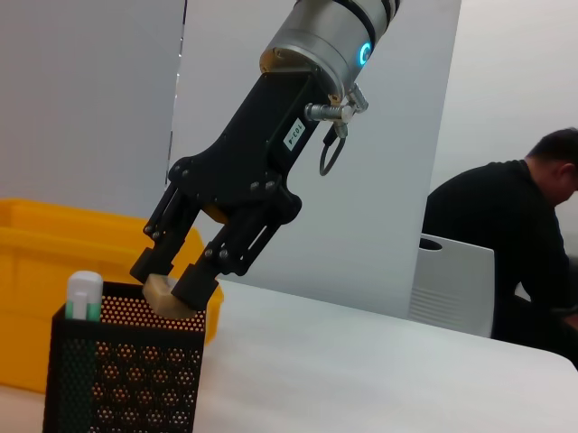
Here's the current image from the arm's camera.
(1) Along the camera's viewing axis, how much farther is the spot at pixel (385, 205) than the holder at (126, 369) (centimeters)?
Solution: approx. 56.8 cm
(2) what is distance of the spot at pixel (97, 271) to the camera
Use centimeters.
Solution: approx. 38.3 cm
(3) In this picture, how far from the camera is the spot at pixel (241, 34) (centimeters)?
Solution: approx. 83.4 cm
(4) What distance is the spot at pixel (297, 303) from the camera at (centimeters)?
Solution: approx. 74.5 cm
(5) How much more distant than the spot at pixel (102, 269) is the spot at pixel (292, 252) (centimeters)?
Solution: approx. 47.3 cm
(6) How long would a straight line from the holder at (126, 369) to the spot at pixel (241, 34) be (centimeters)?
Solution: approx. 67.3 cm
